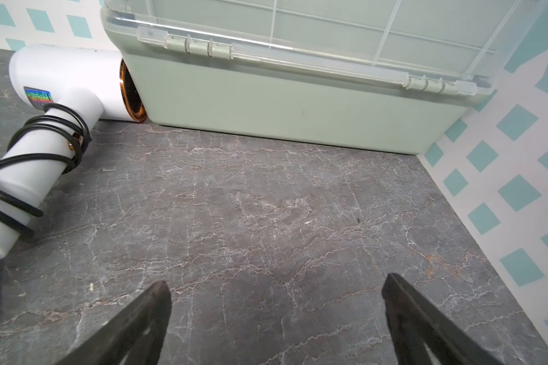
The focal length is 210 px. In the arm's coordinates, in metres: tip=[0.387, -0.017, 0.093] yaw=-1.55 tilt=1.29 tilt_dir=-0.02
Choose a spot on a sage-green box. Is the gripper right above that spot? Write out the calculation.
Sage-green box: pixel (302, 99)
Going straight down, the gripper lands at: (256, 343)
Gap right in the image ≈ 0.032 m
Gap up in the image ≈ 0.199 m
Image right, in the arm's axes = (cos(yaw), sin(yaw)) = (cos(-1.55), sin(-1.55)) = (0.021, -1.000)
Image up, in the arm's axes = (-sin(yaw), cos(yaw)) = (1.000, 0.021)
Move = gap right × image right + gap up × image up = 0.032 × (0.021, -1.000) + 0.199 × (1.000, 0.021) = (0.200, -0.028) m
New position = tip + move = (0.387, -0.017) + (0.200, -0.028) = (0.587, -0.045) m
Length of the move = √(0.200² + (-0.028)²) = 0.202 m
Lined up (within 0.02 m)? 0.202 ≥ 0.02, so no
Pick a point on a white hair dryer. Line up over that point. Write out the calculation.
White hair dryer: pixel (68, 76)
Going straight down, the gripper lands at: (256, 343)
Gap right in the image ≈ -0.218 m
Gap up in the image ≈ 0.194 m
Image right, in the arm's axes = (cos(yaw), sin(yaw)) = (cos(-1.55), sin(-1.55)) = (0.021, -1.000)
Image up, in the arm's axes = (-sin(yaw), cos(yaw)) = (1.000, 0.021)
Move = gap right × image right + gap up × image up = -0.218 × (0.021, -1.000) + 0.194 × (1.000, 0.021) = (0.189, 0.222) m
New position = tip + move = (0.387, -0.017) + (0.189, 0.222) = (0.576, 0.205) m
Length of the move = √(0.189² + 0.222²) = 0.292 m
Lined up to begin with (within 0.02 m)? 0.292 ≥ 0.02, so no
